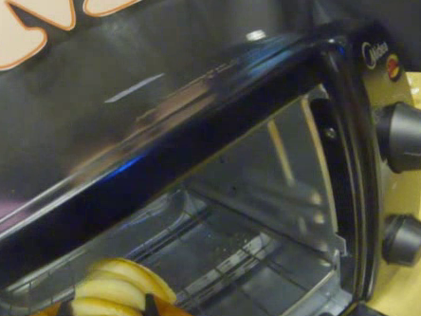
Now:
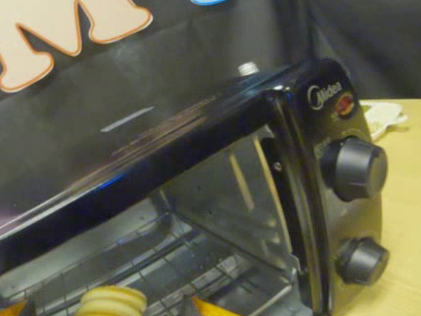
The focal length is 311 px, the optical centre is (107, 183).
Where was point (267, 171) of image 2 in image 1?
[317, 138]
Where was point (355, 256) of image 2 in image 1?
[399, 235]
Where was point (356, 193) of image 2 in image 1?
[410, 164]
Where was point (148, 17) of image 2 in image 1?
out of view
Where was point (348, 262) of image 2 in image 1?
[393, 241]
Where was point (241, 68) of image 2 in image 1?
[249, 36]
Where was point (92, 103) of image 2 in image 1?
[90, 79]
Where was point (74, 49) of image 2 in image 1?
[68, 23]
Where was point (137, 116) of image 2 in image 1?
[137, 91]
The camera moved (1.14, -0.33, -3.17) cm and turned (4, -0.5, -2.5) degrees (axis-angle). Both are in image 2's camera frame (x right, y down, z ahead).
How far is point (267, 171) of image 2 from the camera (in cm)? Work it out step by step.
In image 1: (317, 138)
Lens distortion: too large to triangulate
Depth by eye ≈ 14.5 cm
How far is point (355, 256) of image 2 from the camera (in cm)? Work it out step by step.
In image 1: (399, 235)
Lens distortion: too large to triangulate
Depth by eye ≈ 14.1 cm
